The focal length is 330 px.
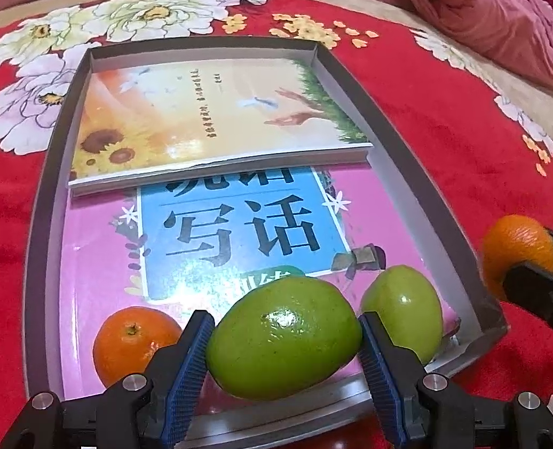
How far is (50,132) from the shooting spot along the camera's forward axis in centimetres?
20.1

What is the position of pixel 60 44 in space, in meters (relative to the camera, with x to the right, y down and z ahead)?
(-0.237, -0.197, 0.262)

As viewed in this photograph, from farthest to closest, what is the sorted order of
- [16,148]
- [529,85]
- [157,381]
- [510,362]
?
[529,85]
[16,148]
[510,362]
[157,381]

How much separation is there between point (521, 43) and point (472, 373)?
69.9cm

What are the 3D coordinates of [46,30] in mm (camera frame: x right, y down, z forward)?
(-278, -235, 272)

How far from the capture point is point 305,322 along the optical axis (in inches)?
3.80

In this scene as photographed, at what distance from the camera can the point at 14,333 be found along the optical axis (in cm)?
12.4

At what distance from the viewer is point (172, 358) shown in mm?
86

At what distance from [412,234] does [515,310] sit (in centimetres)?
9.6

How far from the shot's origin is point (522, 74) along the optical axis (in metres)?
0.528

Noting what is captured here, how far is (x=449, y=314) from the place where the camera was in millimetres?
170

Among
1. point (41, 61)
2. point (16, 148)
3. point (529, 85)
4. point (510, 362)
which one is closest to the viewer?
point (510, 362)

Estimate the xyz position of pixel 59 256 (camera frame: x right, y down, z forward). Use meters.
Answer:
(-0.118, 0.017, 0.151)

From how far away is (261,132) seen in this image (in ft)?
0.718

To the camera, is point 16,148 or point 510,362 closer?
point 510,362

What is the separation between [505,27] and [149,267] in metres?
0.726

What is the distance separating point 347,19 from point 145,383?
0.465m

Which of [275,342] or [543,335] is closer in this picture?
[275,342]

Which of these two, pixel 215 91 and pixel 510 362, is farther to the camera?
pixel 215 91

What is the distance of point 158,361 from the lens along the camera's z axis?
0.277 ft

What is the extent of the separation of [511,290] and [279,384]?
0.097 meters

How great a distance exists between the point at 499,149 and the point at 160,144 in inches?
12.57

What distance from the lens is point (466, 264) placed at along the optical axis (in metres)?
0.168
